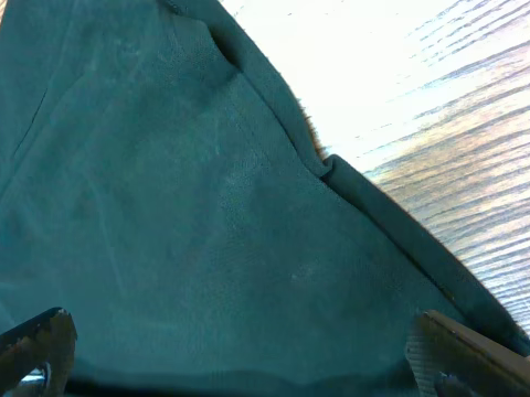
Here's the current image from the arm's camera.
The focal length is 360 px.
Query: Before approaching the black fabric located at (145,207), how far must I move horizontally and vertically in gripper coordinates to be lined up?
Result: Left by 2.4 inches, then down by 1.2 inches
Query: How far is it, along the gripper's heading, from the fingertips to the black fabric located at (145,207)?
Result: 5.3 inches
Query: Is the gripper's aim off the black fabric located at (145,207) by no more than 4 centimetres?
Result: No
